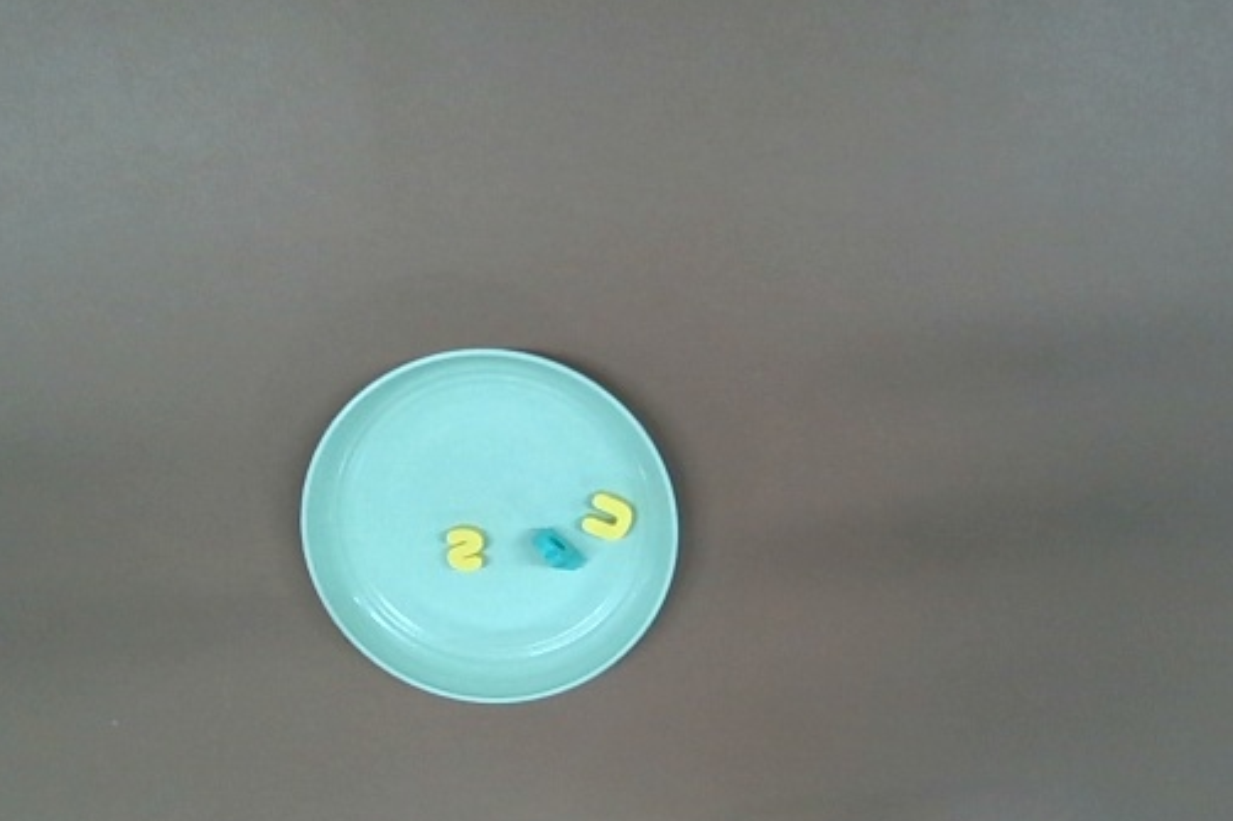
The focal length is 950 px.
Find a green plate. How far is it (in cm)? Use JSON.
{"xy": [485, 642], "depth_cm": 54.4}
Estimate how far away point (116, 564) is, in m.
0.53
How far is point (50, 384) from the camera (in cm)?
49.5
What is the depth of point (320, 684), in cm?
56.0
